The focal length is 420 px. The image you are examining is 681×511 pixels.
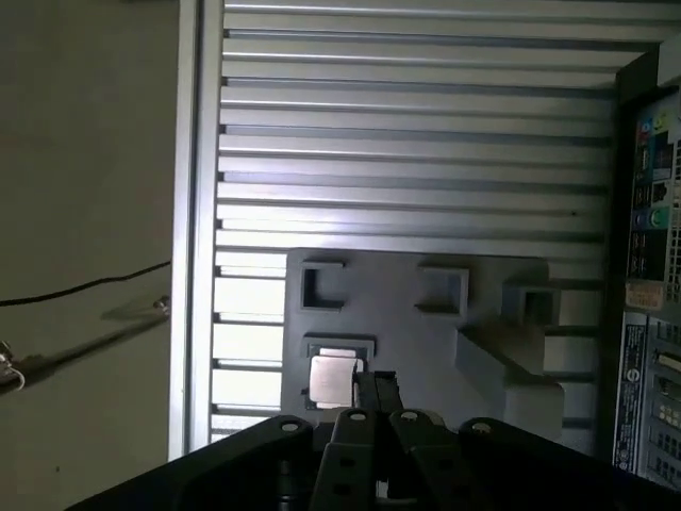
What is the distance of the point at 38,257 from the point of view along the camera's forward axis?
119.3 cm

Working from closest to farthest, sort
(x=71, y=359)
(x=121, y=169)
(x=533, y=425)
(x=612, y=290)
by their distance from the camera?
1. (x=533, y=425)
2. (x=612, y=290)
3. (x=71, y=359)
4. (x=121, y=169)

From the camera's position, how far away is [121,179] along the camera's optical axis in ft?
3.882

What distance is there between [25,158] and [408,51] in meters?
1.275

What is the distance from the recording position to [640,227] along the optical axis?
1.043 ft

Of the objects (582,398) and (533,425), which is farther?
(582,398)

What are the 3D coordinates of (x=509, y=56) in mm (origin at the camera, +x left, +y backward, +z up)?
(-139, -345, 169)

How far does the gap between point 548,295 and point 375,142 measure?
18.2cm

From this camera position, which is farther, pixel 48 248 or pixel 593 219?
pixel 48 248

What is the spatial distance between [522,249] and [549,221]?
0.032 m

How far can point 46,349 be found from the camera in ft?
3.958

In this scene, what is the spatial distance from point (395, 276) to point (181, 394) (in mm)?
209

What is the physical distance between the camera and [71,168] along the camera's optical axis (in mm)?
1183

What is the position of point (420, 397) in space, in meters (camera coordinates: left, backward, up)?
(-0.066, -0.350, -0.114)

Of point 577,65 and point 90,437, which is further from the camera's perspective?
point 90,437

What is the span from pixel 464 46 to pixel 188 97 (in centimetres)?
23.3

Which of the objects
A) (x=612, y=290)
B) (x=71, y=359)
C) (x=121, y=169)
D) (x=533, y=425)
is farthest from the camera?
(x=121, y=169)

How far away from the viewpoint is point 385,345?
0.349 m

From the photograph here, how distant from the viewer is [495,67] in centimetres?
34.6

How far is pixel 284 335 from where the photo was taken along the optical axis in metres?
0.351

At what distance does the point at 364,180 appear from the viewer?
1.156ft

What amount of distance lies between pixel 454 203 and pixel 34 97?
1.336 metres

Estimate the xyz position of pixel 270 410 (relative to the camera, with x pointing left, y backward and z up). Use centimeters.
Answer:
(6.1, -35.9, -12.8)
